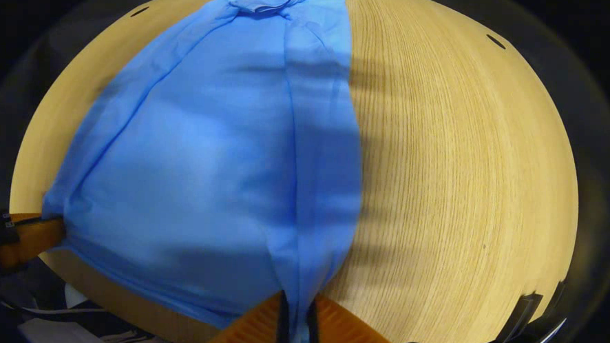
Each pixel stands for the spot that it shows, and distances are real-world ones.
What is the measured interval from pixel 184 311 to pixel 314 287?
100 millimetres

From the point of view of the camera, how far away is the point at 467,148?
15.1 cm

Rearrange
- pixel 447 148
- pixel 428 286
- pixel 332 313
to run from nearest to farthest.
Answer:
1. pixel 332 313
2. pixel 428 286
3. pixel 447 148

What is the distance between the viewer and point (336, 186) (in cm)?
13.6

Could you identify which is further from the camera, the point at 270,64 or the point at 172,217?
the point at 270,64

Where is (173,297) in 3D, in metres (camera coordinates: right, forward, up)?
(-0.096, 0.113, -0.100)

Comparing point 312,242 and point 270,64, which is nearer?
point 312,242

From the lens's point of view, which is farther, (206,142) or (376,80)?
(376,80)

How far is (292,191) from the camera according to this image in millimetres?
133

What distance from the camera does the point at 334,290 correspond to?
0.394 ft

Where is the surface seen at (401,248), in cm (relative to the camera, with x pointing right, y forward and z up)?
(6.5, 12.7, -5.5)

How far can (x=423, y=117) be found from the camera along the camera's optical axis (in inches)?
6.15

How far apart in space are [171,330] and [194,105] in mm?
209

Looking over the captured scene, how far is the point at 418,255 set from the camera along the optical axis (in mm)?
126

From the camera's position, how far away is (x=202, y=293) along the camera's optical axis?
116 mm

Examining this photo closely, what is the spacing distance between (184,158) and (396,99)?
0.167 metres

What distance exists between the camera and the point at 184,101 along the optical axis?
14.8 cm

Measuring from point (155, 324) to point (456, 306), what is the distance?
0.256 m

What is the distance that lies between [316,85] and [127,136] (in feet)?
0.527

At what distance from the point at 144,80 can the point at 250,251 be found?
0.200 meters

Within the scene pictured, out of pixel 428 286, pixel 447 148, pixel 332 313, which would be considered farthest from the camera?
pixel 447 148

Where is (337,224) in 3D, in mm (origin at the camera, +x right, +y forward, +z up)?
(20, 129, -36)

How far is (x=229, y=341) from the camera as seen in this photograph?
0.066 meters
